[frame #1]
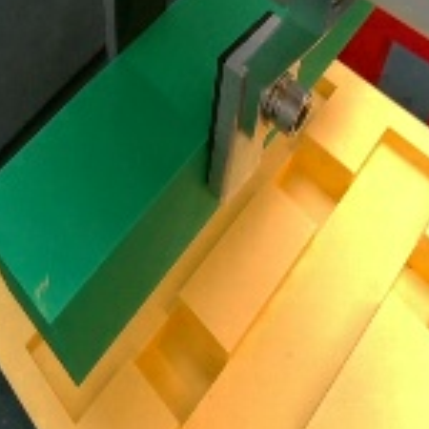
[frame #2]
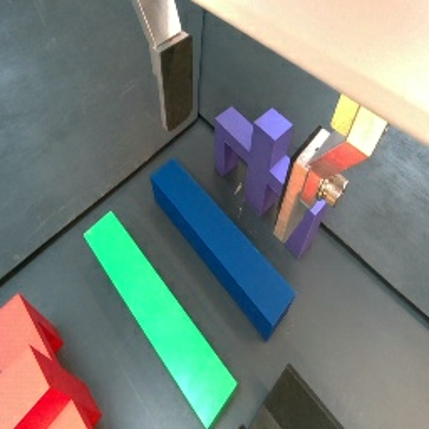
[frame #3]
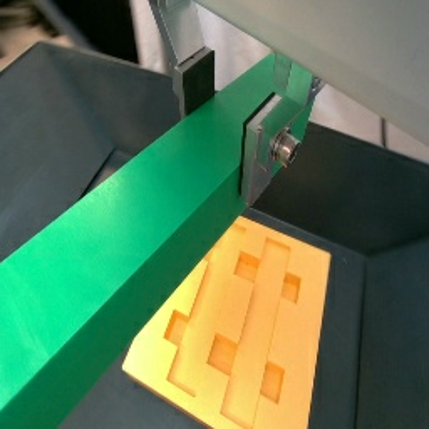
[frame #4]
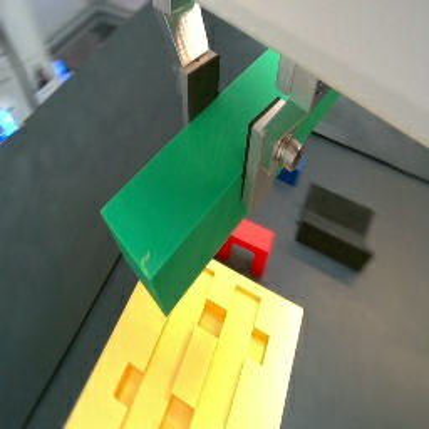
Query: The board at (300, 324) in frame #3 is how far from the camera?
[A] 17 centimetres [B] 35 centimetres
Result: [B] 35 centimetres
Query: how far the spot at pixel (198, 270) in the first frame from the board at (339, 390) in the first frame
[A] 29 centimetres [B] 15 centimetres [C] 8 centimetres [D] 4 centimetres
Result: [C] 8 centimetres
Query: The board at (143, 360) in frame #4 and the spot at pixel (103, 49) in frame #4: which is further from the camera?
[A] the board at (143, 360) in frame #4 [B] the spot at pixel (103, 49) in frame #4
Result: [B] the spot at pixel (103, 49) in frame #4
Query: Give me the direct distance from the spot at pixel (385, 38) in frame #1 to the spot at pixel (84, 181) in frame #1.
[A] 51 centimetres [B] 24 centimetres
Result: [B] 24 centimetres
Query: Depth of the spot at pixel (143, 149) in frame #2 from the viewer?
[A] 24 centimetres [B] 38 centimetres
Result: [B] 38 centimetres
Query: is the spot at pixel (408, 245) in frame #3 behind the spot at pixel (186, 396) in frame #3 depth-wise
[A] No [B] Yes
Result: [B] Yes
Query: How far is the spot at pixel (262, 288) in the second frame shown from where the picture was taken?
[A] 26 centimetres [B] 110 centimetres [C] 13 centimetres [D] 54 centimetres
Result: [A] 26 centimetres
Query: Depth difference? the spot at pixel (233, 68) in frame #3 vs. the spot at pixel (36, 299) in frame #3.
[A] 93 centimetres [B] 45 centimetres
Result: [B] 45 centimetres
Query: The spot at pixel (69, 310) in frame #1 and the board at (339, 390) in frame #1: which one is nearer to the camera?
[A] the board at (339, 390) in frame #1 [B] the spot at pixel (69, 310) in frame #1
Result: [B] the spot at pixel (69, 310) in frame #1
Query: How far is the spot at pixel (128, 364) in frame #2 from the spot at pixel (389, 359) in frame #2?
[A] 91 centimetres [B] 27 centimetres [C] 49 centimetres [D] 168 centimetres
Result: [B] 27 centimetres
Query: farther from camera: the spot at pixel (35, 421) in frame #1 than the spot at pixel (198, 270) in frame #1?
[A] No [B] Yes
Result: [A] No
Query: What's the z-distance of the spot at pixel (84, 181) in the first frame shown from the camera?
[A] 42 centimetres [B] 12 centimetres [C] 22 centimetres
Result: [B] 12 centimetres
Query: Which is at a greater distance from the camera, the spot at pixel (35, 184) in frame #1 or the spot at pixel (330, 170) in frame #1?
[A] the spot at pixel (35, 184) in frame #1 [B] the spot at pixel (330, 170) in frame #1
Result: [B] the spot at pixel (330, 170) in frame #1
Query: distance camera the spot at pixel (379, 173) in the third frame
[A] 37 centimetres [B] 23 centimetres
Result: [A] 37 centimetres
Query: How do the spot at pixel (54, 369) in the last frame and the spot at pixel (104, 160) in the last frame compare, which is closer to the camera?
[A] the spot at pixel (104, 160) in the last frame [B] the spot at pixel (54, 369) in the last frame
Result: [B] the spot at pixel (54, 369) in the last frame
